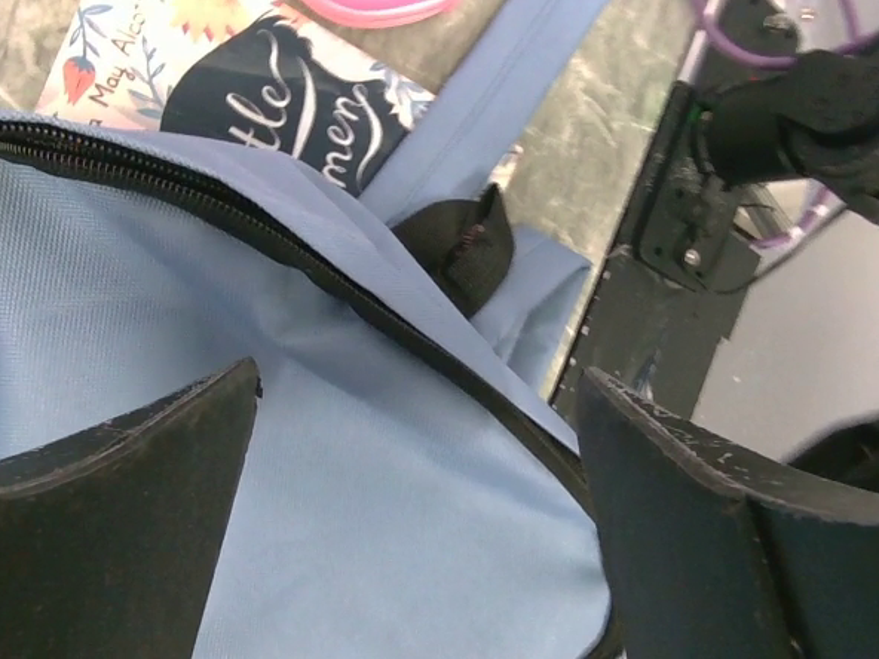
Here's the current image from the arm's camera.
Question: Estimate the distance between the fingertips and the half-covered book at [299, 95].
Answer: 16.1 cm

